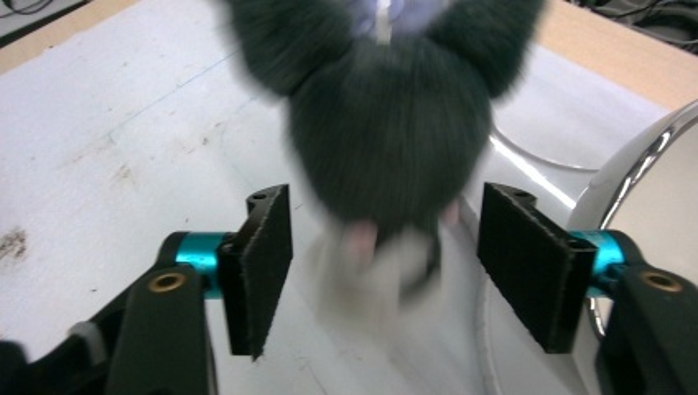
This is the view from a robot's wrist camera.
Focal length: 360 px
The distance between the lens and the spot at (427, 33) is 112mm.
From the lens, the spot at (191, 22) is about 302mm away.
From where the picture was taken, the spot at (93, 165) is about 236mm away.
